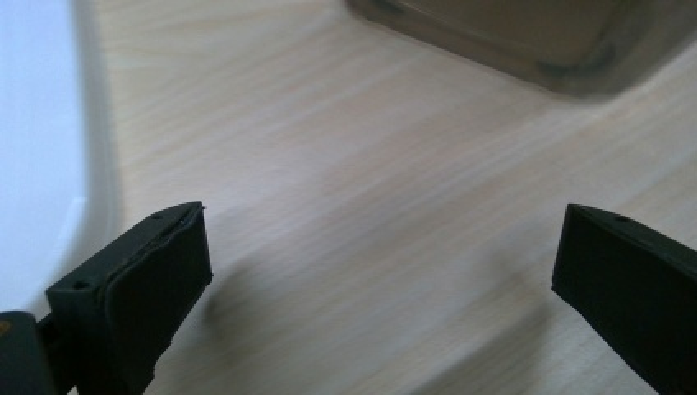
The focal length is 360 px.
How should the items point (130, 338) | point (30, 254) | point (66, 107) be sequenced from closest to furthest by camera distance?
1. point (130, 338)
2. point (30, 254)
3. point (66, 107)

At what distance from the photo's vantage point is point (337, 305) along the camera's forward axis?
3.99 inches

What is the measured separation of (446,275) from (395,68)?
8.2 centimetres

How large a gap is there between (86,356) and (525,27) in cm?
17.8

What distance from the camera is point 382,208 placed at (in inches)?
4.50

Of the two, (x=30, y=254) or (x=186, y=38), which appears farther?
(x=186, y=38)

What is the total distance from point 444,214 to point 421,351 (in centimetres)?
4.1

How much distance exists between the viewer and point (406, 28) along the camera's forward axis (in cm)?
14.9

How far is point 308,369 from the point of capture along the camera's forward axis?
0.094 meters

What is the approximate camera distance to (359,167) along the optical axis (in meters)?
0.121

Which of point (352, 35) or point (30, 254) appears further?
point (352, 35)

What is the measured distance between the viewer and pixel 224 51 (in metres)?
0.144

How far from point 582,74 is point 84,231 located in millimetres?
184

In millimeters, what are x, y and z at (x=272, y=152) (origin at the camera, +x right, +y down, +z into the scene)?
(-26, -16, 123)

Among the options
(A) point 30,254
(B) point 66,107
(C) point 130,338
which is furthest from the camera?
(B) point 66,107

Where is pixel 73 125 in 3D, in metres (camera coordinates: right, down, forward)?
(-0.100, -0.026, 0.128)

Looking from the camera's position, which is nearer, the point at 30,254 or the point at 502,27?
the point at 30,254

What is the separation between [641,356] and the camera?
68 millimetres

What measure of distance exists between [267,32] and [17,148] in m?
0.100

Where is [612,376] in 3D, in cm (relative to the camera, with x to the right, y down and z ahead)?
(6.9, 4.7, 9.3)

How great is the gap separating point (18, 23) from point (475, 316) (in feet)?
0.695

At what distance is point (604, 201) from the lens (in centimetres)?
11.5

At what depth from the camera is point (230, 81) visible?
0.137 metres
